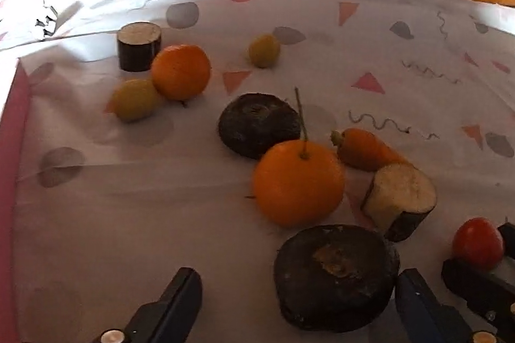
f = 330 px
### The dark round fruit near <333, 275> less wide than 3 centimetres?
No

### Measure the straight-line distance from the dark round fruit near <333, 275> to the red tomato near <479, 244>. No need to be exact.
Approximately 8 centimetres

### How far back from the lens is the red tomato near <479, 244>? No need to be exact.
Approximately 14 centimetres

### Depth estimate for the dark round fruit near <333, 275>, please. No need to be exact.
Approximately 11 centimetres

